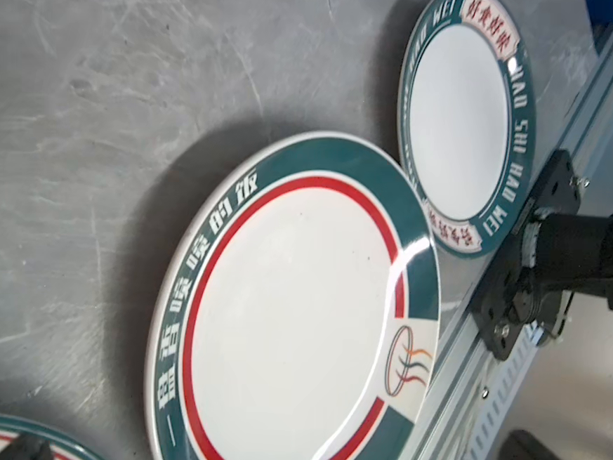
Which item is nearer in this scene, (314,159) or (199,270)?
(199,270)

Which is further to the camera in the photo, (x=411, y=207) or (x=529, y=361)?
(x=529, y=361)

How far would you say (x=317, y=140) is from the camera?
237mm

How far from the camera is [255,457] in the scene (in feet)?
0.824

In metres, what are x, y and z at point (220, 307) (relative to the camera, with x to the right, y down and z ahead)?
(-0.043, 0.034, 0.230)

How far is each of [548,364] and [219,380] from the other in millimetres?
394

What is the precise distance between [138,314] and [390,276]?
16.0 centimetres

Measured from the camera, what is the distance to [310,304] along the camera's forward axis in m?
0.271

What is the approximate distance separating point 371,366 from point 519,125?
23.0 cm

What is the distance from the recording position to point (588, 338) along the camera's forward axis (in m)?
0.571

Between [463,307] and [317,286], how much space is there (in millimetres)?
167

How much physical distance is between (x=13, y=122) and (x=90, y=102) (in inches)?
1.15

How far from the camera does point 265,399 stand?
255mm

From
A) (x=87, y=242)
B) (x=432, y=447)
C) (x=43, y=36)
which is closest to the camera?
(x=43, y=36)

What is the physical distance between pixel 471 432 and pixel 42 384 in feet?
1.112

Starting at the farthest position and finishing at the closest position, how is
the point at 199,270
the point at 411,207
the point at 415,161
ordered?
the point at 415,161 → the point at 411,207 → the point at 199,270

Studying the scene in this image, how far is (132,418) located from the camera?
21.2cm

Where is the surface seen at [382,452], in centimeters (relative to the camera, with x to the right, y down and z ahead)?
(4.4, 12.5, 30.2)

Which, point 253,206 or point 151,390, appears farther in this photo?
point 253,206

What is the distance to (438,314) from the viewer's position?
320 millimetres

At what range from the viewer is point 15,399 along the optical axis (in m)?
0.177

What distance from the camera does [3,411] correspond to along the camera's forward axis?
17.5cm

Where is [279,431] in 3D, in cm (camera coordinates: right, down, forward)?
(-1.6, 10.0, 26.3)
